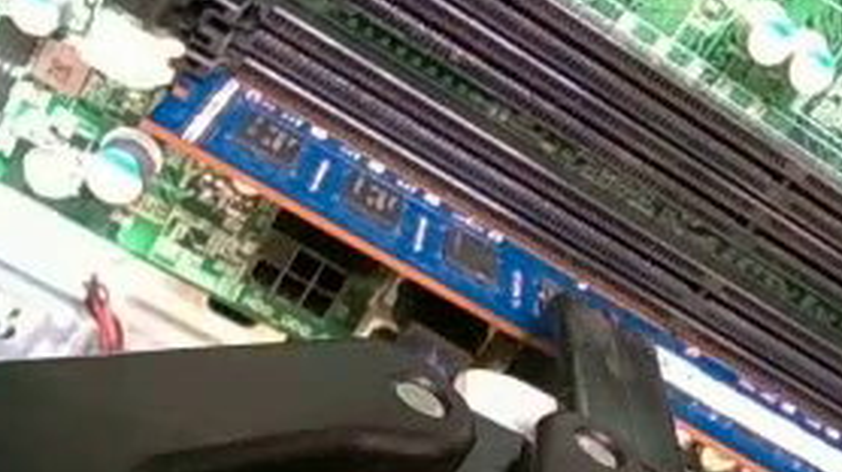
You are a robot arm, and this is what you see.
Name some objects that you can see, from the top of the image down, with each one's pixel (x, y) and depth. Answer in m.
cylindrical capacitor: [810, 68], 0.166 m
cylindrical capacitor: [122, 161], 0.168 m
cylindrical capacitor: [53, 170], 0.175 m

